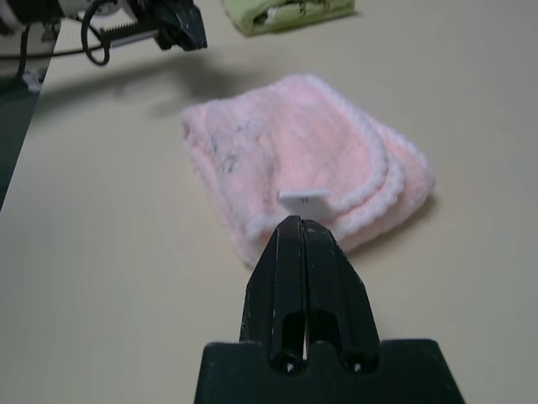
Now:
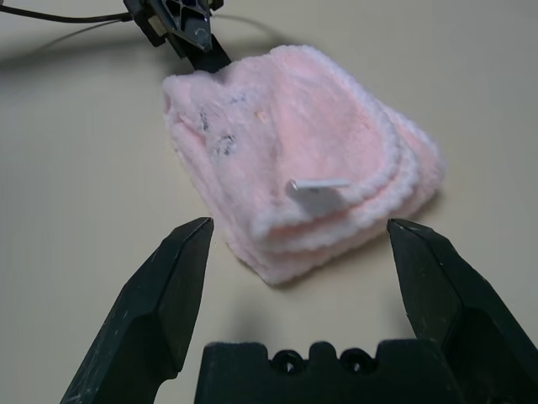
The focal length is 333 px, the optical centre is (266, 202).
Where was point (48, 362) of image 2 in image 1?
[89, 363]
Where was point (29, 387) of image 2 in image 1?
[74, 384]
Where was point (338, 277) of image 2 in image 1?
hidden
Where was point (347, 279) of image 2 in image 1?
hidden
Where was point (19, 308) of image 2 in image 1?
[66, 318]
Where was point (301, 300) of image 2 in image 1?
hidden
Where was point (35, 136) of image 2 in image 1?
[77, 172]
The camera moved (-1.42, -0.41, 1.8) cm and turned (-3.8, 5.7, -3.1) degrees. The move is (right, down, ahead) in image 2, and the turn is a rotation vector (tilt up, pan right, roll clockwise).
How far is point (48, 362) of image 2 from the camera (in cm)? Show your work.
In image 1: (89, 363)
Lens distortion: small
With the camera's turn undone = (89, 363) rotated by (3.8, -5.7, 3.1) degrees = (42, 335)
Disparity in y = 335 - 362 = -27 px
Pixels from centre = 335 - 202 = 133 px
Depth = (focal length × move down - pixels from centre × move ahead) / disparity = (333 × (-0.41) - 133 × 1.8) / (-27) = (-136.53 - 239.4) / (-27) = -375.93 / (-27) = 13.9 cm
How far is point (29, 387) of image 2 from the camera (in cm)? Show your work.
In image 1: (74, 384)
Lens distortion: small
With the camera's turn undone = (74, 384) rotated by (3.8, -5.7, 3.1) degrees = (25, 355)
Disparity in y = 355 - 387 = -32 px
Pixels from centre = 355 - 202 = 153 px
Depth = (focal length × move down - pixels from centre × move ahead) / disparity = (333 × (-0.41) - 153 × 1.8) / (-32) = (-136.53 - 275.4) / (-32) = -411.93 / (-32) = 12.9 cm
